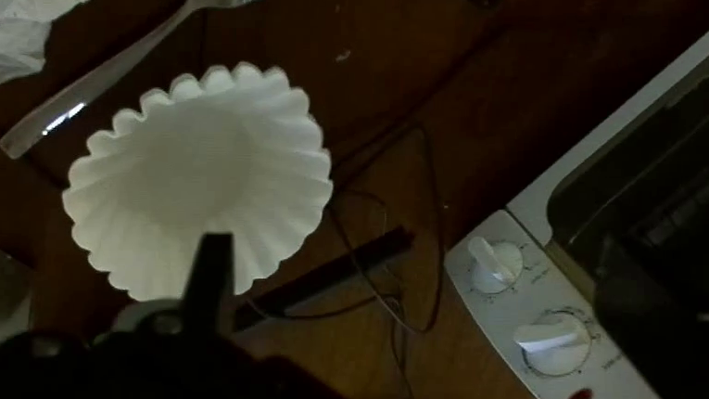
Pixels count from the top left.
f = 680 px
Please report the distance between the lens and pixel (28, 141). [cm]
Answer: around 39.1 cm
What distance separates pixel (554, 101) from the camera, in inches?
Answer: around 20.1 in
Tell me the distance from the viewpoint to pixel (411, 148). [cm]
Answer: around 49.2 cm
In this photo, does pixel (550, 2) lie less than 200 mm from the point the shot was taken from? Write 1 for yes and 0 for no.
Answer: 0
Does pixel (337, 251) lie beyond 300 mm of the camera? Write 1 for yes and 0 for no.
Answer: 1
